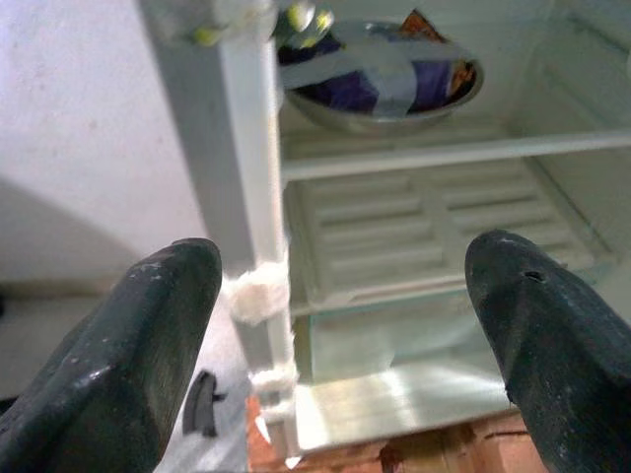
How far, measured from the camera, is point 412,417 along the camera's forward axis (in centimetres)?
53.1

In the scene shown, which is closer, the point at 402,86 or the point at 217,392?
the point at 402,86

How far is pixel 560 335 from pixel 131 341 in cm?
6.7

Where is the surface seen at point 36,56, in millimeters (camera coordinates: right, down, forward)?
(-353, -226, 507)

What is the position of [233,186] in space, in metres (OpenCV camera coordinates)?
(-0.031, -0.018, 0.147)

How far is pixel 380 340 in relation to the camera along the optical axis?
479mm

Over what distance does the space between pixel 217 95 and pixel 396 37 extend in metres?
0.24

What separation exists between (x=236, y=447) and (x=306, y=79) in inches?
26.18

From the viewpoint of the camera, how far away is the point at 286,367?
0.941ft

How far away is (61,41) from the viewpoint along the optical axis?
49.7 centimetres

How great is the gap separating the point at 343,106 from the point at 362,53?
0.05 meters

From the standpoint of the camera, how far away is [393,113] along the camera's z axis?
0.907 feet

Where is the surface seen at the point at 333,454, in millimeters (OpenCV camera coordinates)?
(23, 315, 581)

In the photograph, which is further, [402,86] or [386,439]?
[386,439]

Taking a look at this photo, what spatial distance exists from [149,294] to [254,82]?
0.257 feet

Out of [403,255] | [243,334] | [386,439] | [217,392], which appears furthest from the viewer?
[217,392]

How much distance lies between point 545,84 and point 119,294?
1.862 feet

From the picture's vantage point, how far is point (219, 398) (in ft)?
2.50

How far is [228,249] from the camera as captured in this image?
16.9 centimetres

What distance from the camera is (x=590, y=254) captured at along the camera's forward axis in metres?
0.42

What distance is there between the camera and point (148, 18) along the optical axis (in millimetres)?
97

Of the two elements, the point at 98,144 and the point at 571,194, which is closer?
the point at 571,194

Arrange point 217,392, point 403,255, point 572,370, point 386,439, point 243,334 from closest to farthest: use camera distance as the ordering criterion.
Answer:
point 572,370 < point 243,334 < point 403,255 < point 386,439 < point 217,392
